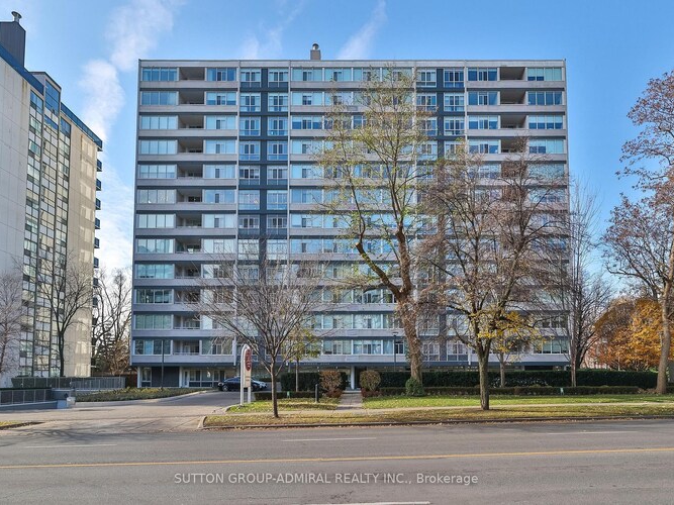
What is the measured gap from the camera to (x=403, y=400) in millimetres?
30228

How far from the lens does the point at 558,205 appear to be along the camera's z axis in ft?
86.3

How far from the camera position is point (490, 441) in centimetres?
1545

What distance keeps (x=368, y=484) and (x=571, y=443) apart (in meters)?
6.86

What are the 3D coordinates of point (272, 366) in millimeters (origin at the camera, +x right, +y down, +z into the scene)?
(-2275, 3995, 22559)

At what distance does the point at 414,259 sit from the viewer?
27.0 meters

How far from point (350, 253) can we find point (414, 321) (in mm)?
38391

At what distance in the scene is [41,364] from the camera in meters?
68.7

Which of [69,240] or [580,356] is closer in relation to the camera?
[580,356]

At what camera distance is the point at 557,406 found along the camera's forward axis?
25.3 meters

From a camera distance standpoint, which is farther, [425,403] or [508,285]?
[425,403]

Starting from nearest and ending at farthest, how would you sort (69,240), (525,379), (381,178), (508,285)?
(508,285), (381,178), (525,379), (69,240)

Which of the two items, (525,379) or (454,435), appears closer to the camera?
(454,435)

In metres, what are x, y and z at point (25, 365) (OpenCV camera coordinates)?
(-31.45, 11.38, 64.43)

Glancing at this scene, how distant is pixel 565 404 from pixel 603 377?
56.4 ft

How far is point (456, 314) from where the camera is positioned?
31.0 metres

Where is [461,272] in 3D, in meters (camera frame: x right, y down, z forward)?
(5.24, 0.83, 27.20)

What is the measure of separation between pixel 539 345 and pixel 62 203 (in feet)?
217

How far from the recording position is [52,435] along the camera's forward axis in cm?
1967

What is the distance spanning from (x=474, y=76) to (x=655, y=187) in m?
42.0

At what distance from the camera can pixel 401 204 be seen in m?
35.8

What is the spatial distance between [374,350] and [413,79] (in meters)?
37.7

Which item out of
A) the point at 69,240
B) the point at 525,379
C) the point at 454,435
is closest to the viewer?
the point at 454,435
